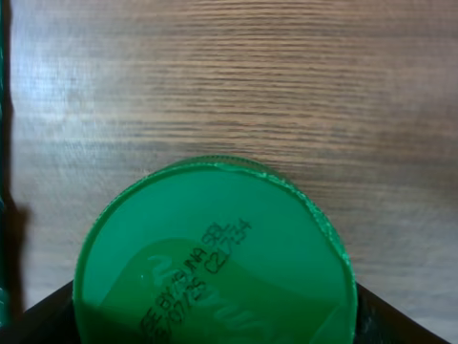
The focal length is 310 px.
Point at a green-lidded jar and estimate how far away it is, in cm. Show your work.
Position in the image: (214, 266)
Endpoints: (82, 249), (343, 249)
Span in pixels = 343 − 82 = 261 px
Physical span ≈ 5.6 cm
Depth = focal length × physical span ÷ span in pixels = 310 × 5.6 ÷ 261 = 6.7 cm
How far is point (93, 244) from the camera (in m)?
0.068
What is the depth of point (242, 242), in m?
0.064
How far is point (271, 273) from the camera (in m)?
0.064
